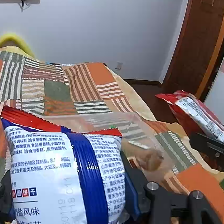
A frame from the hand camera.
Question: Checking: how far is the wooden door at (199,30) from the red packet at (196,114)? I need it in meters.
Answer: Roughly 2.18 meters

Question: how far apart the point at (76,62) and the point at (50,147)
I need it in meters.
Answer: Roughly 1.72 meters

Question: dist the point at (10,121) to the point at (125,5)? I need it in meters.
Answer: Roughly 1.86 meters

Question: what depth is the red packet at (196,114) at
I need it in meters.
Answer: Roughly 0.16 meters

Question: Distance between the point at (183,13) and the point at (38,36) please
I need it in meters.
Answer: Roughly 1.97 meters

